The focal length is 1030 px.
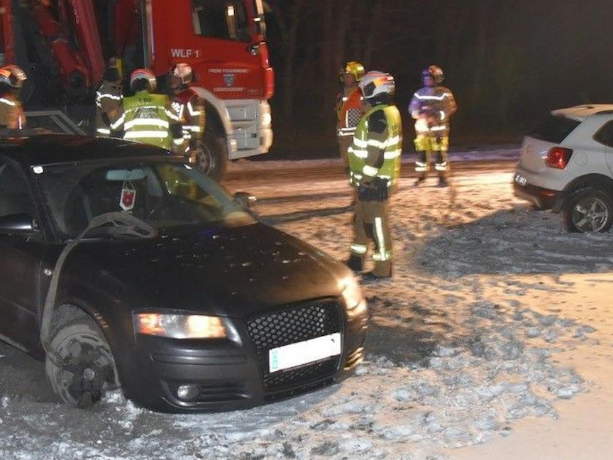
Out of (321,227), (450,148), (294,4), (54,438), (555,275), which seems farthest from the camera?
(294,4)

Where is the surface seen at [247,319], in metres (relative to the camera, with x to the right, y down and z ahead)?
(-0.32, 0.48, 5.57)

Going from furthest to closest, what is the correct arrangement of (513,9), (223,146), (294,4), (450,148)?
(513,9), (294,4), (450,148), (223,146)

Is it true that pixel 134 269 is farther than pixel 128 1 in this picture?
No

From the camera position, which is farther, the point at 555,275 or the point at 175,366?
the point at 555,275

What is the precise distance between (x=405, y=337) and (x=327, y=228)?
4.38 metres

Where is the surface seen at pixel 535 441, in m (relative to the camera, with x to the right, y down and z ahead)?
(1.19, 1.11, 5.42)

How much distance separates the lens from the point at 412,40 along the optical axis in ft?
125

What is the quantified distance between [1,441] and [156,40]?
31.3ft

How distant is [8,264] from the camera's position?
6.44 metres

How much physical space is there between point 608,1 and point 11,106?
37.1 meters

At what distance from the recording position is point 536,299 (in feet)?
28.1

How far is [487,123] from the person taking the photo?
3615cm

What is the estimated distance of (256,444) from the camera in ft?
17.8

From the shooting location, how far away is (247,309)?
5587 mm

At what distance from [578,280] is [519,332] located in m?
1.98

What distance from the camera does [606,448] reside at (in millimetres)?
5288

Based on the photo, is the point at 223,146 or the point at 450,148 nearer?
the point at 223,146

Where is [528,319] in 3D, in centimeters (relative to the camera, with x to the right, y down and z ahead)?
(168, 68, 786)

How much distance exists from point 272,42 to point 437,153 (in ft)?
59.8

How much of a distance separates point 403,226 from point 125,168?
18.3 feet

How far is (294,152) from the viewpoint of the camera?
23.7m

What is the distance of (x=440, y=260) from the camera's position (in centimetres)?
1030
